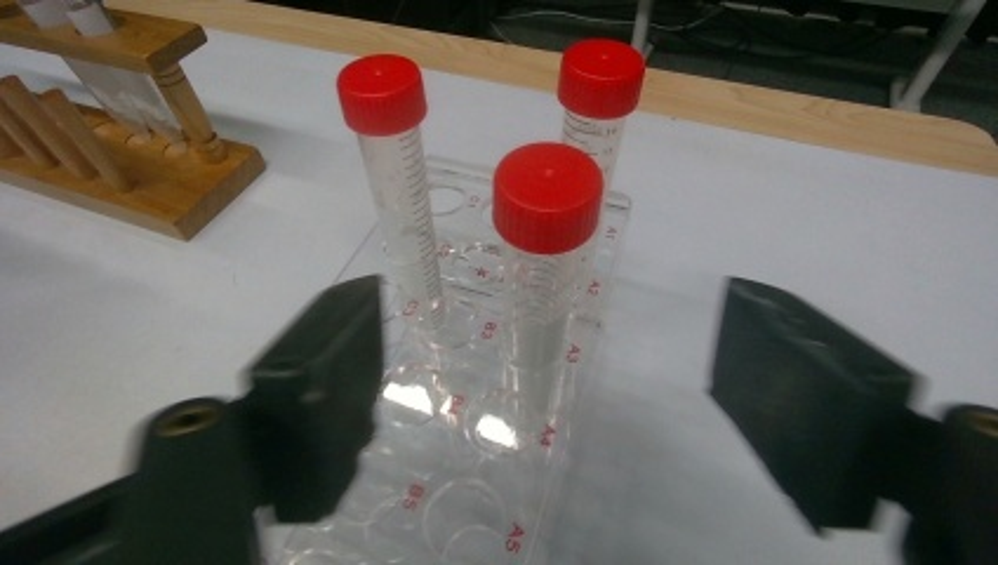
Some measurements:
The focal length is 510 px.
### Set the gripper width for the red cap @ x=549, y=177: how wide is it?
2 centimeters

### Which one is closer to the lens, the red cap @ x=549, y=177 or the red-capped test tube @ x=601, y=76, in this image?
the red cap

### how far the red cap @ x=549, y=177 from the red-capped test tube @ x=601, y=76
4 centimeters

